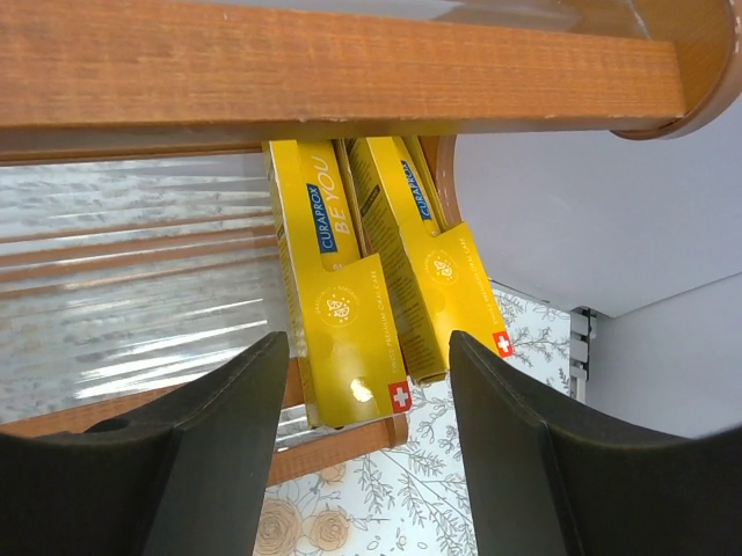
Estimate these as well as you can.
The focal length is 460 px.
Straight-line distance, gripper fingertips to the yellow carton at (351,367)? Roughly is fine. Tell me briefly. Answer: approx 21 mm
